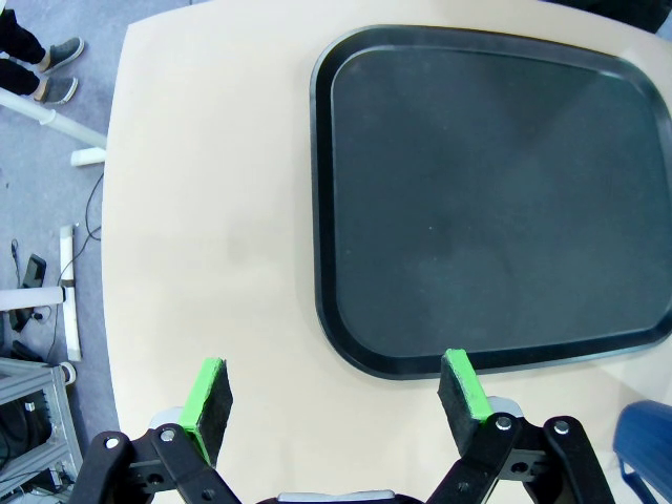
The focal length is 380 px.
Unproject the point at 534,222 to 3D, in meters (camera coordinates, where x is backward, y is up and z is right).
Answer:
(-0.261, 0.028, 0.152)

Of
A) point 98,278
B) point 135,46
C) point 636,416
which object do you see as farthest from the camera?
point 98,278

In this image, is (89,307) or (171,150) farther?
(89,307)

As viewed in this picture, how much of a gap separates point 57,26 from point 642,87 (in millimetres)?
2110

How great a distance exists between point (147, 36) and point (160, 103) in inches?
3.23

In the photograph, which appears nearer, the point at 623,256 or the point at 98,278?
the point at 623,256

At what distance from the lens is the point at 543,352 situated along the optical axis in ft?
0.83

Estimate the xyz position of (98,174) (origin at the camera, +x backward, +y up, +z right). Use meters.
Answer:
(-1.139, 0.295, -0.835)

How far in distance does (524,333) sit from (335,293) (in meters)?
0.15

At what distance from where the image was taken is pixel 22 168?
1175mm

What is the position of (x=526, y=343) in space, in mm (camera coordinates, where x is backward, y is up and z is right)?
(-259, -65, 146)

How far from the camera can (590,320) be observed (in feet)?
0.84

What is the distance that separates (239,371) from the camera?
0.27 meters

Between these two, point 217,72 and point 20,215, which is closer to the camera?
point 217,72

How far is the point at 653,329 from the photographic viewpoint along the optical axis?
25.2cm

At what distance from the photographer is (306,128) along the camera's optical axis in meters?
0.28

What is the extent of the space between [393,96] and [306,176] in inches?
3.58

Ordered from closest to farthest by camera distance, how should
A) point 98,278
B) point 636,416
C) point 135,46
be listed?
point 636,416 → point 135,46 → point 98,278

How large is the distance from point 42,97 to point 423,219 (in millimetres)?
1688

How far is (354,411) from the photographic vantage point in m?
0.27

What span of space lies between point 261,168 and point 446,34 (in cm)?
18.4

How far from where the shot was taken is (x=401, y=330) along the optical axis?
26.4 centimetres

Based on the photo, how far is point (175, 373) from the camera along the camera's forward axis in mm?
275
